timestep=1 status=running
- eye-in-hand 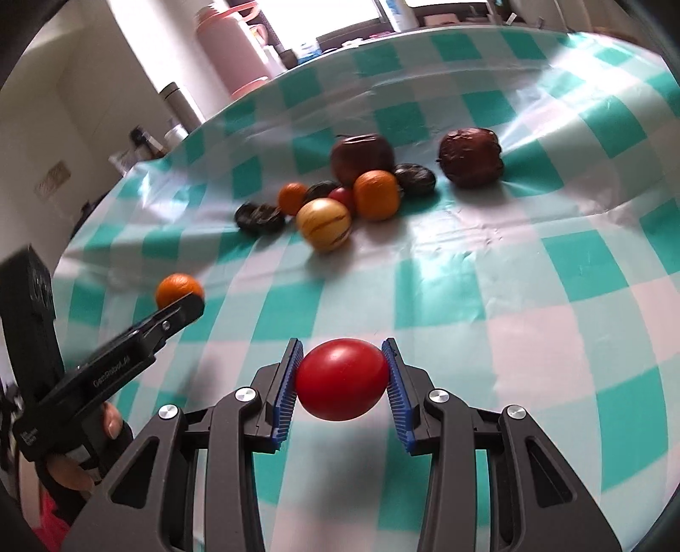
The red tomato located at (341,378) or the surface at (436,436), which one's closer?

The surface at (436,436)

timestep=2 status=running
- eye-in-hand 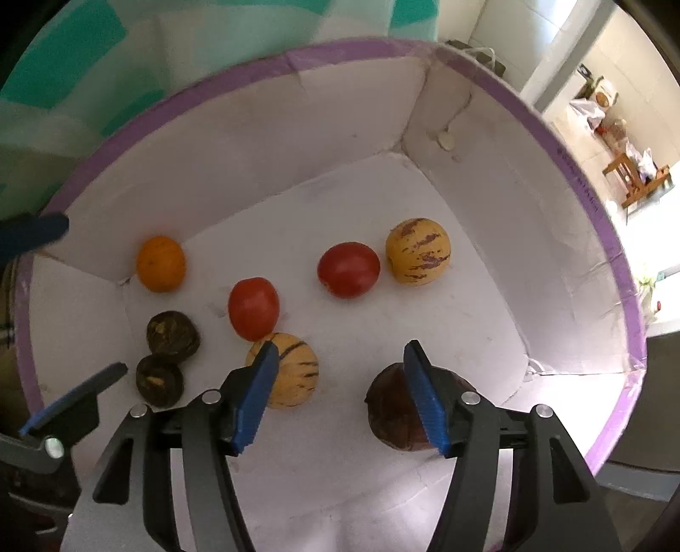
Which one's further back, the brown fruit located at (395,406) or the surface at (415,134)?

The surface at (415,134)

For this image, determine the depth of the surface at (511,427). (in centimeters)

6.1cm

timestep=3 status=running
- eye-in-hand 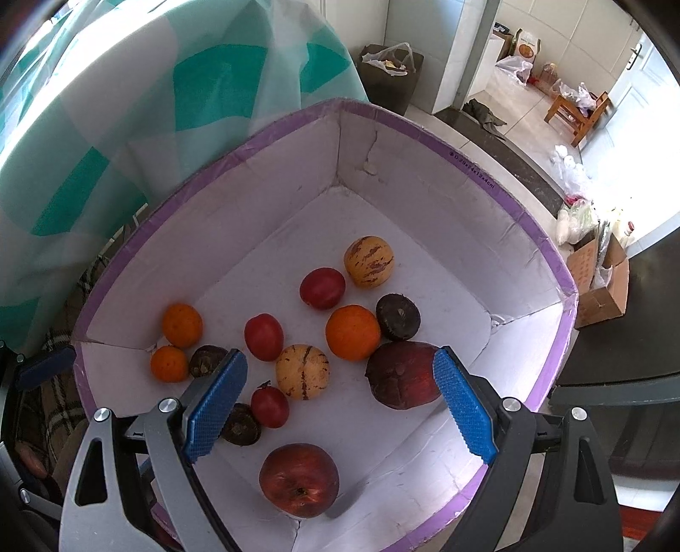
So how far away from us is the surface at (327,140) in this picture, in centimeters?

20.8cm

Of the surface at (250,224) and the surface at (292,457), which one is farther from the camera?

The surface at (250,224)

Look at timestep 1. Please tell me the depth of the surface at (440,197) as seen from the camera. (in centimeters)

22.1cm

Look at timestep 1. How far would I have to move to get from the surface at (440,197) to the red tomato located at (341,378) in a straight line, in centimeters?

19.6cm

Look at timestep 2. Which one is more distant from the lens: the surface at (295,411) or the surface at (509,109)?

The surface at (295,411)

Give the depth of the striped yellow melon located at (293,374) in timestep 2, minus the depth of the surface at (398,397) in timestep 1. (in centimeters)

4.4cm

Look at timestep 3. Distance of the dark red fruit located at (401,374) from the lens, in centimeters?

17.2cm

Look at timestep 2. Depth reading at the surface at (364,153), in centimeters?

19.8cm

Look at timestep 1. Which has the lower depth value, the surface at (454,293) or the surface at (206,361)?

The surface at (454,293)

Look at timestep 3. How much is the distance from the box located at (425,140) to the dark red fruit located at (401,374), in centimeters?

17.0cm

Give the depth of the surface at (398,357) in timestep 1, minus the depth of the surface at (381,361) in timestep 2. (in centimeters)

-6.7cm

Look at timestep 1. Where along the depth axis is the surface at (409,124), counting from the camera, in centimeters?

25.8cm

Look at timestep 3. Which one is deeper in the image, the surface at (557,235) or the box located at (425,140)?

The surface at (557,235)

